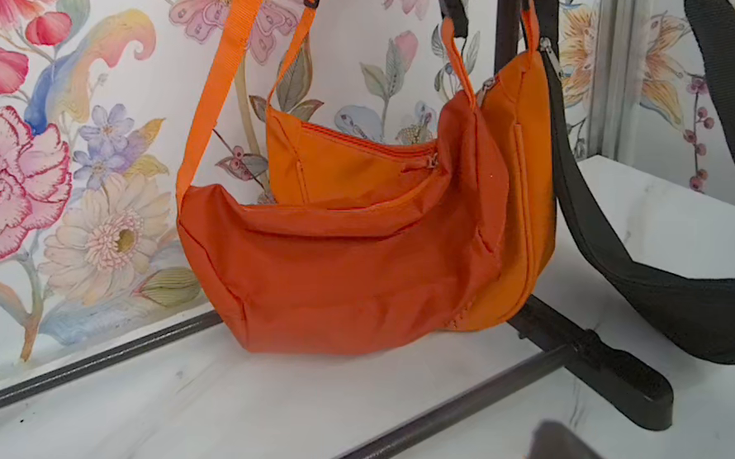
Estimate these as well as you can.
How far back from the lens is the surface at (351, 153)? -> 50.8 cm
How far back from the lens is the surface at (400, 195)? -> 47.8 cm
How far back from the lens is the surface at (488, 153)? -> 44.8 cm
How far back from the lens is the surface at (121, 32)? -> 45.2 cm
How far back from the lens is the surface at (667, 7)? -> 71.8 cm
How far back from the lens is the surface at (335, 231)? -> 45.9 cm
